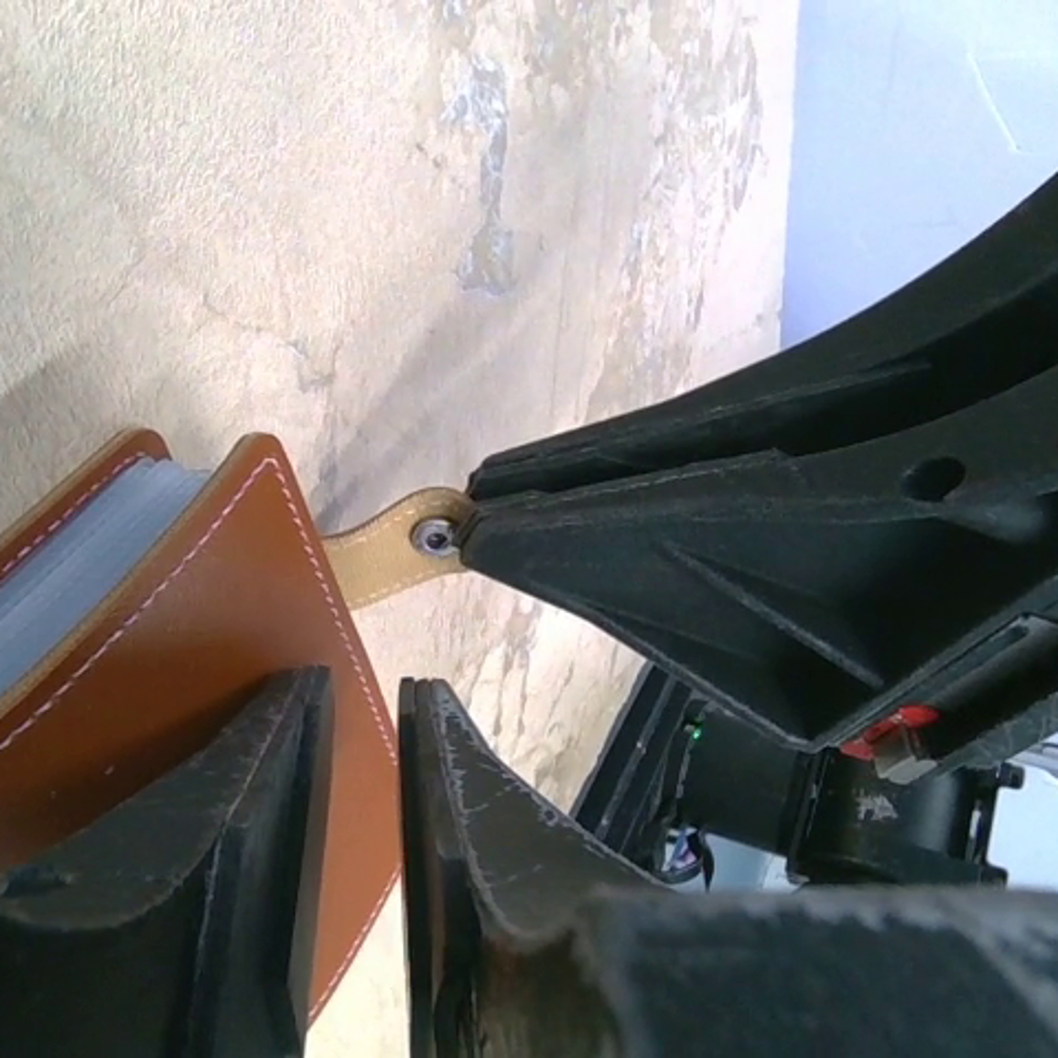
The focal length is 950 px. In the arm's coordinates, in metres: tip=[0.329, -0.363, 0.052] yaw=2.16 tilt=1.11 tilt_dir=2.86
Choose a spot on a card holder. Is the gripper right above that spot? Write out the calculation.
Card holder: pixel (214, 611)
Where the gripper would land: (173, 642)
Error right in the picture ≈ -0.021 m, ignoring height (the point only appears right of the landing spot because of the viewpoint)
Error up in the picture ≈ 0.017 m
Picture right, in the arm's axes = (cos(yaw), sin(yaw)) = (cos(2.16), sin(2.16)) = (-0.556, 0.831)
Picture up, in the arm's axes = (-sin(yaw), cos(yaw)) = (-0.831, -0.556)
Move = error right × picture right + error up × picture up = -0.021 × (-0.556, 0.831) + 0.017 × (-0.831, -0.556) = (-0.002, -0.027) m
New position = tip + move = (0.329, -0.363) + (-0.002, -0.027) = (0.327, -0.390) m
Length of the move = √((-0.002)² + (-0.027)²) = 0.027 m
Lined up (within 0.02 m)? 0.027 ≥ 0.02, so no
